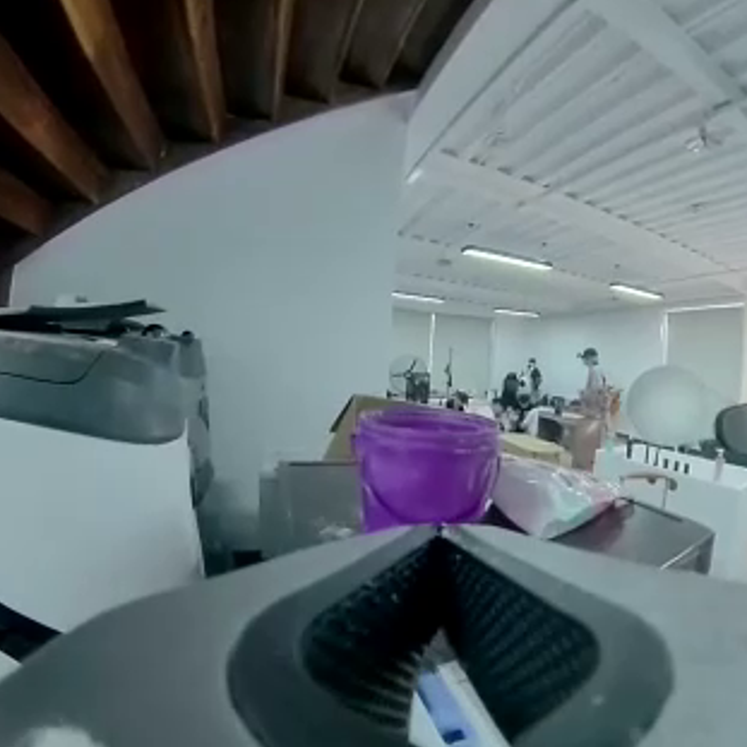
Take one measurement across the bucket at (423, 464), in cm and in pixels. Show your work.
True size ~ 14.2 cm
Edge pixels: (361, 472), (497, 459)
Apparent size = sqrt((497 - 361)**2 + (472 - 459)**2) = 137 px
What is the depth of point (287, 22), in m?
0.889
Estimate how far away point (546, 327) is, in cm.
542.3
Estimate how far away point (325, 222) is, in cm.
155.6
